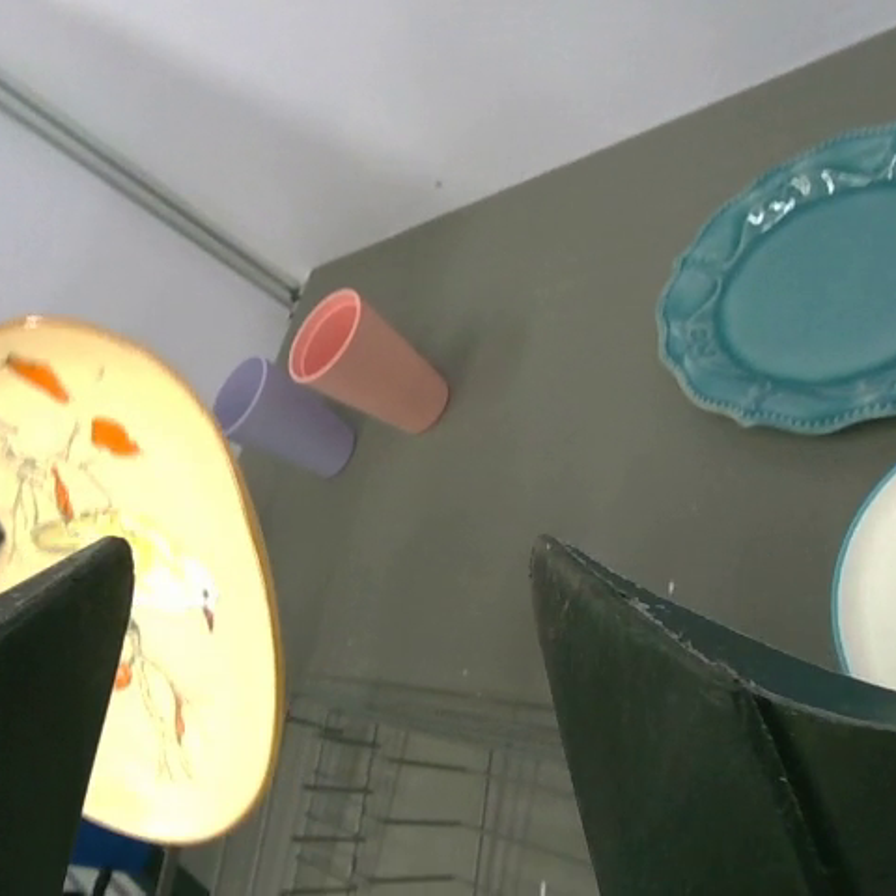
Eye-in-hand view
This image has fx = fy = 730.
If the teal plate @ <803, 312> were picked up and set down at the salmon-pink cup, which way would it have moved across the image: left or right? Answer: Left
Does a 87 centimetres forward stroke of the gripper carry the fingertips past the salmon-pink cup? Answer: Yes
